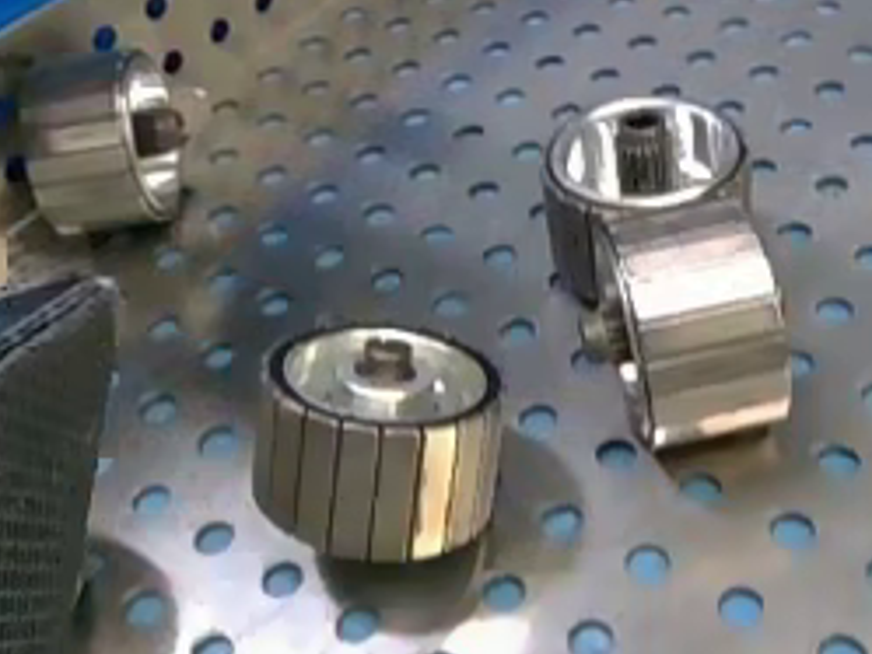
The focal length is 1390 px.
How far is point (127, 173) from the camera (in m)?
0.263
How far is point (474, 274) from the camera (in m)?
0.258
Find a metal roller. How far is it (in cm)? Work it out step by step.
Location: (379, 421)
Endpoints: (261, 433), (495, 456)
Size in the image = √((495 − 261)² + (456 − 433)²) = 235 px
Actual size ≈ 3.3 cm
Depth = focal length × actual size / size in the image = 1390 × 3.3 / 235 = 19.5 cm
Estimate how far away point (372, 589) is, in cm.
20.4
